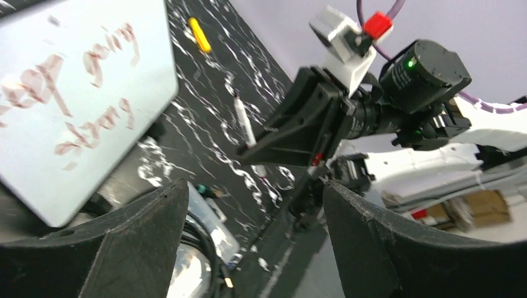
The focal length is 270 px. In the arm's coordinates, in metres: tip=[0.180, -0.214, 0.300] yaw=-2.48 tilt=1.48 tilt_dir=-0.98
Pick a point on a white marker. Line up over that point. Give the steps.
White marker: at (249, 133)
Going straight down, the gripper lands at: (119, 262)
Error right in the picture ≈ 0.053 m
Error up in the picture ≈ 0.107 m
Picture right, in the arm's axes = (cos(yaw), sin(yaw)) = (cos(-2.48), sin(-2.48)) = (-0.789, -0.614)
Picture up, in the arm's axes = (-sin(yaw), cos(yaw)) = (0.614, -0.789)
Move = error right × picture right + error up × picture up = 0.053 × (-0.789, -0.614) + 0.107 × (0.614, -0.789) = (0.024, -0.117) m
Goal = tip + move = (0.180, -0.214) + (0.024, -0.117) = (0.204, -0.331) m
Distance to move = √(0.024² + (-0.117)²) = 0.119 m
Already lined up (within 0.02 m)? 0.119 ≥ 0.02, so no
